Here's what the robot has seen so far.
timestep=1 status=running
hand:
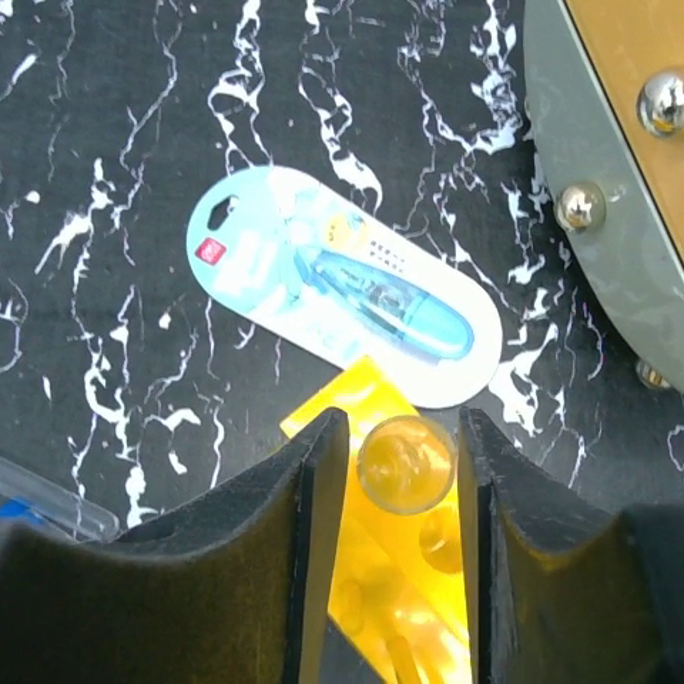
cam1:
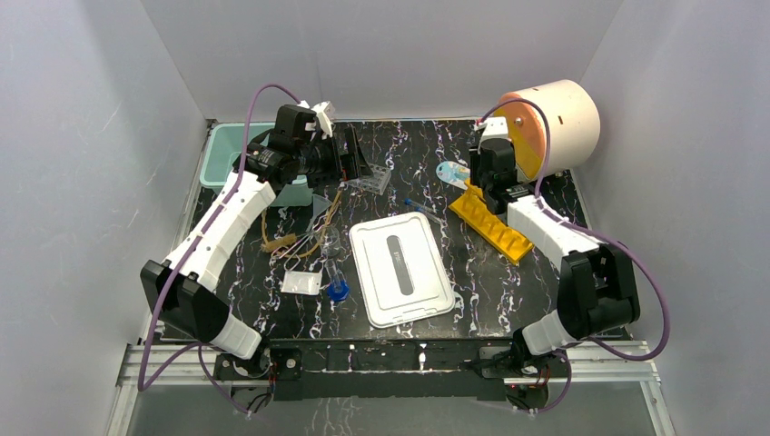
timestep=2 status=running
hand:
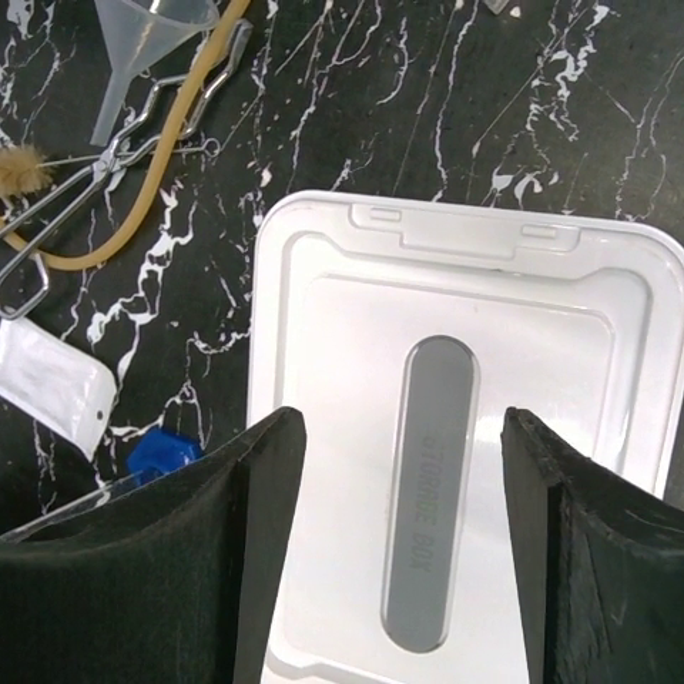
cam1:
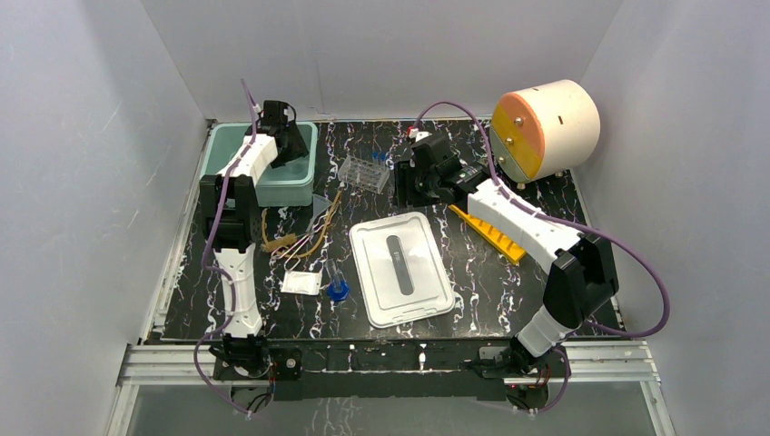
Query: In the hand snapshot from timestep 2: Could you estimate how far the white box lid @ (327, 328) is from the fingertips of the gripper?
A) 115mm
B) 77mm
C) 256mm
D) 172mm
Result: D
